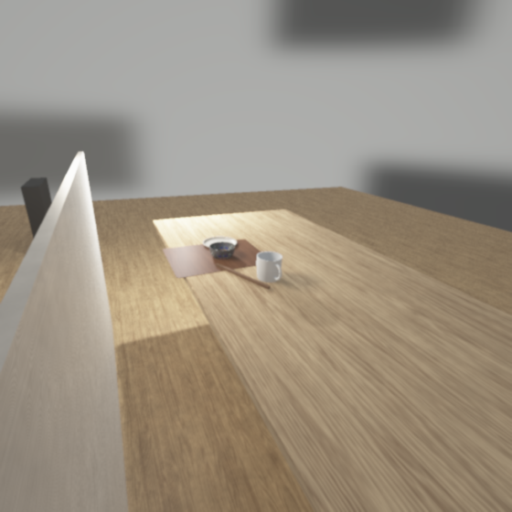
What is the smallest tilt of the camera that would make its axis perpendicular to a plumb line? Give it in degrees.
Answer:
23°
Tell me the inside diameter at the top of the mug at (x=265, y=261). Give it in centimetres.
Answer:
9.1 centimeters
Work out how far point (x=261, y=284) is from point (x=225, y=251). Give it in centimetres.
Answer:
27.6 centimeters
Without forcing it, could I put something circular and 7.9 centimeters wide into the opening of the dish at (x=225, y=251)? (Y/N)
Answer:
Y
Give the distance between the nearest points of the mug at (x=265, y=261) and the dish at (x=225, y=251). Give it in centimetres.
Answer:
17.6 centimeters
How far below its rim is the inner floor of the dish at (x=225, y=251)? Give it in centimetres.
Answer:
4.6 centimeters
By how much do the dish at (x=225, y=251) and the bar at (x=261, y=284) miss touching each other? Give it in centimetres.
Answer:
5.0 centimeters
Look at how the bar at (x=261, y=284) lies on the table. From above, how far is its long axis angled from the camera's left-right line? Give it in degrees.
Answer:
42°
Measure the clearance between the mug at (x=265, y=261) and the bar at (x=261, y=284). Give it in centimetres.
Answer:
2.3 centimeters
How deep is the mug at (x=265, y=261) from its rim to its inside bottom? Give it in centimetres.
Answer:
8.4 centimeters
